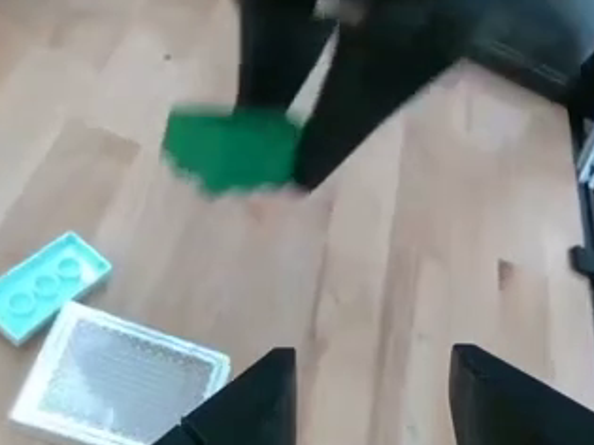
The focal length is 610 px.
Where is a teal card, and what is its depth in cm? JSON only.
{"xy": [44, 283], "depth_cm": 31.9}
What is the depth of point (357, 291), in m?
0.411
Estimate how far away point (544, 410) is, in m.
0.077
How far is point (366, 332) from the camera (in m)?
0.395
